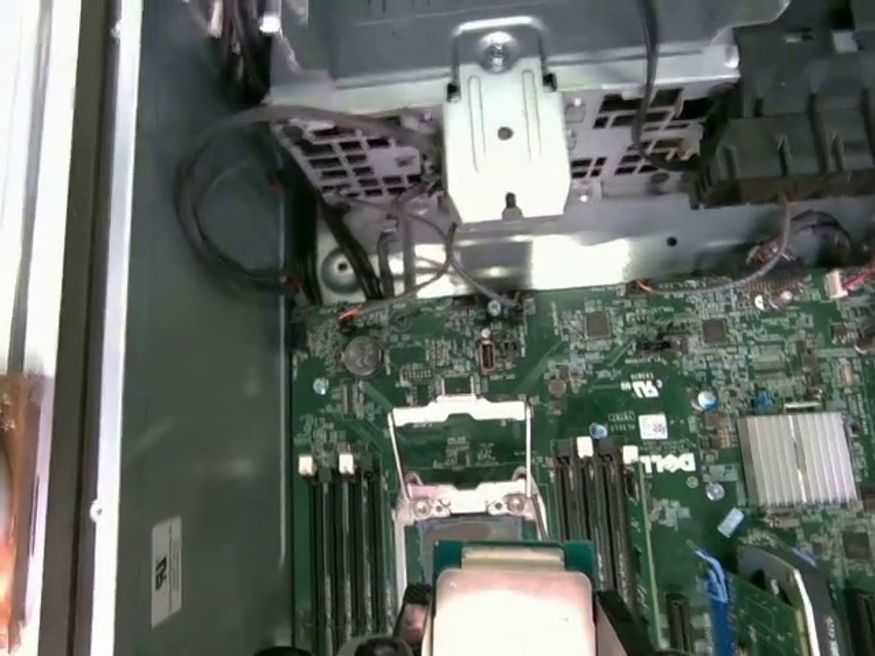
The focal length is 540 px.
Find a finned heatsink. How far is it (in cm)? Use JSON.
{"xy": [800, 458], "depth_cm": 26.1}
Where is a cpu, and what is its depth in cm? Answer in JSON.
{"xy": [509, 608], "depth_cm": 15.1}
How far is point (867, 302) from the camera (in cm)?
27.1
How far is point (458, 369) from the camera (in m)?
0.279
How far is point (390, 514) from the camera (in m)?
0.271
